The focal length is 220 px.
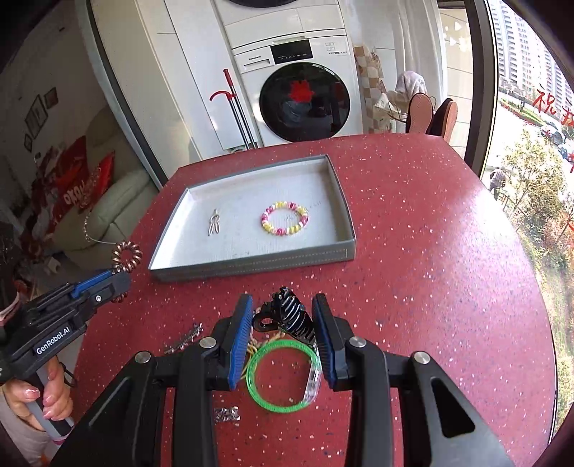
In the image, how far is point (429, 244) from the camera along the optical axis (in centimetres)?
24.2

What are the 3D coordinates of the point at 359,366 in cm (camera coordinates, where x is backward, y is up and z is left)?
(-6.3, -4.0, -2.6)

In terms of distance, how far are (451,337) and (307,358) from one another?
6.15 inches

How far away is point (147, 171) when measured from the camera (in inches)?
42.35

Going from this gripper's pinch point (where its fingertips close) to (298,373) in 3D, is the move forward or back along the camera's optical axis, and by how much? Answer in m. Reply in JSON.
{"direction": "forward", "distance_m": 0.061}

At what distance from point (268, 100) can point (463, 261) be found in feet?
3.87

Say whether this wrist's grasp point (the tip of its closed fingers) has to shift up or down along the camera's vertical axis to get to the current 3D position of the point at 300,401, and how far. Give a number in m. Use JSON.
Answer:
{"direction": "down", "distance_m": 0.111}

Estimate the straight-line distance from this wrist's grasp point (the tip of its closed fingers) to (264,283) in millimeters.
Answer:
143

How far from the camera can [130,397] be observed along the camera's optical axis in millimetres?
43

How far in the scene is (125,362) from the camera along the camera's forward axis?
23.1 centimetres

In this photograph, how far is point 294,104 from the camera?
3.345 ft

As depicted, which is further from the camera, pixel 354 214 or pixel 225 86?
pixel 225 86

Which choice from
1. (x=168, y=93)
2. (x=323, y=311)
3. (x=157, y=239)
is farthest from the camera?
(x=168, y=93)

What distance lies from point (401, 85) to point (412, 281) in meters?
0.93

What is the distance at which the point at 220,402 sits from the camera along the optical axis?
183mm

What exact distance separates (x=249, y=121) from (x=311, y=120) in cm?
35.8

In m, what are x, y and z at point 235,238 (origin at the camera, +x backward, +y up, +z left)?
(-0.329, 0.011, 0.068)

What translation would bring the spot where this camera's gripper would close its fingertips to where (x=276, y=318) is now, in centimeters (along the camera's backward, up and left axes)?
(1.7, -0.2, 0.4)

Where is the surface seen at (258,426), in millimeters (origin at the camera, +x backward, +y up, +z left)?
(-160, -175, 22)

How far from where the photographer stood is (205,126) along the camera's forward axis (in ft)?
3.56

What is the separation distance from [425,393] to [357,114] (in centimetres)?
131.7

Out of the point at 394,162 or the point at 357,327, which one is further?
the point at 394,162

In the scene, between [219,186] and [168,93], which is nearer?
[219,186]

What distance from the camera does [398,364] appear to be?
6.4 cm

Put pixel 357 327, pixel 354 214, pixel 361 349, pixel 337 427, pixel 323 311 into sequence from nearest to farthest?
pixel 361 349
pixel 323 311
pixel 337 427
pixel 357 327
pixel 354 214

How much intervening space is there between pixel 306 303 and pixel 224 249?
5.88 inches

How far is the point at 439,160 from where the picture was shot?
0.35 meters
